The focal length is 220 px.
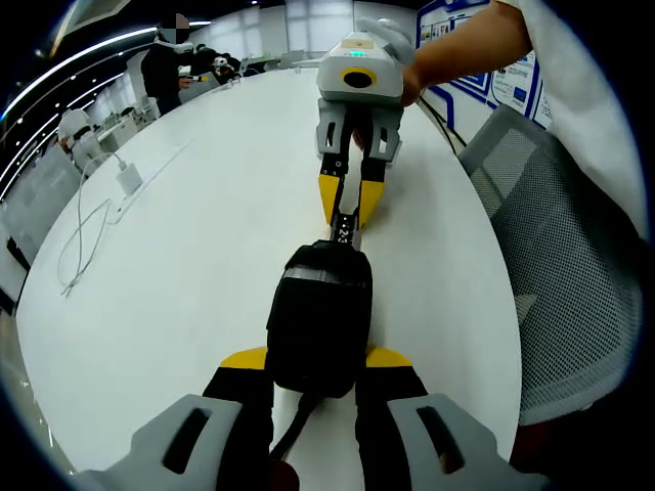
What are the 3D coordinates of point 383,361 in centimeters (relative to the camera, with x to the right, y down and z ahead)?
(2.9, 5.4, 9.1)

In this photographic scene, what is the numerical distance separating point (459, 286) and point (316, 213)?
0.17 m

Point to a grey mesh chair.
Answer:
[574,287]

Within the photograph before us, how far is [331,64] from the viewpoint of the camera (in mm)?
126

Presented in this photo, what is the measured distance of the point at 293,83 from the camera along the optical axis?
0.79 metres

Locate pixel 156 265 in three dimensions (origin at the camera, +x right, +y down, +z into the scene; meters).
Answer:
(-0.194, 0.019, 0.198)

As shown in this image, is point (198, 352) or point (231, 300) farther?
point (231, 300)

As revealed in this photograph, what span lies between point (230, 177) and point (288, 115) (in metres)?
0.28

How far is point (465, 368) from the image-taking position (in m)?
0.13

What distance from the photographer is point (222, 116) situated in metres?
0.52

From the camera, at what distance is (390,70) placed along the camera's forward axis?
0.402 feet

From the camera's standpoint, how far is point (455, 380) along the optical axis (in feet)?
0.41

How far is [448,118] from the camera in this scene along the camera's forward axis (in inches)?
88.79

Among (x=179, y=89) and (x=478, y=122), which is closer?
(x=179, y=89)

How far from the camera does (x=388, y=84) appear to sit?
0.14 m

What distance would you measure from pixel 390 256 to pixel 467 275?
86 millimetres

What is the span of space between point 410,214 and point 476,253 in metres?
0.09

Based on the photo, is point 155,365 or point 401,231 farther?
point 401,231
